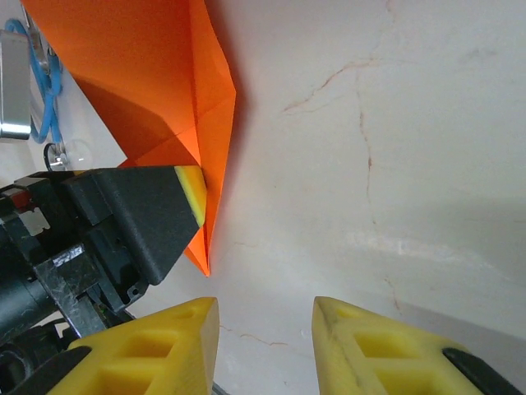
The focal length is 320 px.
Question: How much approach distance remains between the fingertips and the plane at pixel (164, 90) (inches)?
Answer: approximately 4.2 inches

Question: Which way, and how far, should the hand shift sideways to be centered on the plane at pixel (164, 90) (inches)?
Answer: 2.1 inches left

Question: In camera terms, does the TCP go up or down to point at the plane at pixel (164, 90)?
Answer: up

